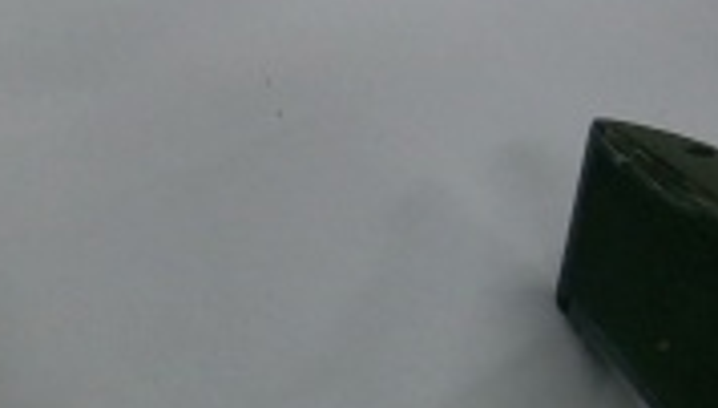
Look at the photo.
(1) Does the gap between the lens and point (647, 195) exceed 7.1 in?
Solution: no
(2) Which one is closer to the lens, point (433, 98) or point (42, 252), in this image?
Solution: point (42, 252)
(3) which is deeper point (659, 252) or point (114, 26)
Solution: point (114, 26)
